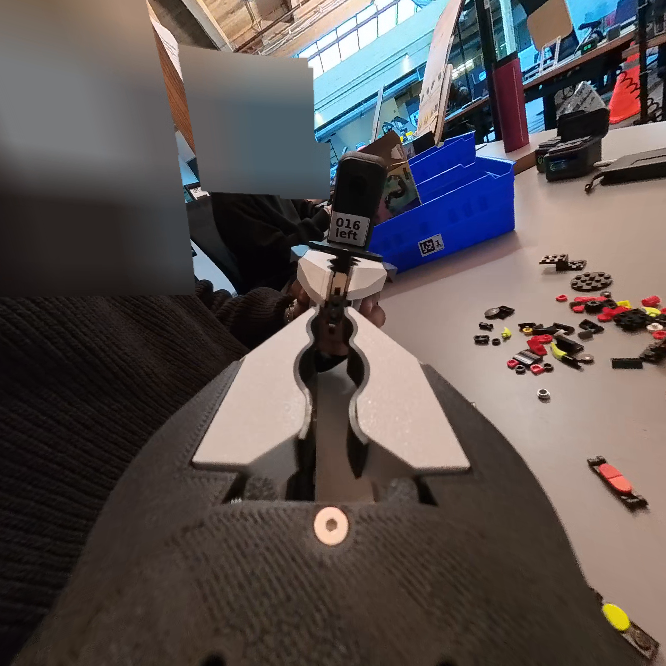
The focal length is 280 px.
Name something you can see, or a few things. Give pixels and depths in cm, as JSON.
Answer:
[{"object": "big grey table", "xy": [540, 432], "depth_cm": 20.0}]

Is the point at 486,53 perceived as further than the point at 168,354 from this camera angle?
Yes

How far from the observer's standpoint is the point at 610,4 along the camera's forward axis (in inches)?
161.41

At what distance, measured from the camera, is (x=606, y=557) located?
0.140 meters

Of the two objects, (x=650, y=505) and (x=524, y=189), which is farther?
(x=524, y=189)

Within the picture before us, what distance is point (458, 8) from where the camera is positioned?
2.977 feet

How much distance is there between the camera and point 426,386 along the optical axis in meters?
0.085

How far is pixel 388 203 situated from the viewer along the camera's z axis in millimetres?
550

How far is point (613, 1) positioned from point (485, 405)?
7.353 meters

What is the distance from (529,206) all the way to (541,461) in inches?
20.24

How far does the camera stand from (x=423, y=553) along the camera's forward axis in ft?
0.153

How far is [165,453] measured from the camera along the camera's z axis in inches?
2.59

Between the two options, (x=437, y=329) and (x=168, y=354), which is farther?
(x=437, y=329)

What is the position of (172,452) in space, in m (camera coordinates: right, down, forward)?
(-0.038, 0.028, 0.066)

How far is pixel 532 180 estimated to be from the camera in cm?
61.7

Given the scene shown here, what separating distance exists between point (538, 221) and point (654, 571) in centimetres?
47.2

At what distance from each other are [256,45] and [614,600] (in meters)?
6.865

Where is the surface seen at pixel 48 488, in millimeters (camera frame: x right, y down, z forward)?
(-149, 82, 147)
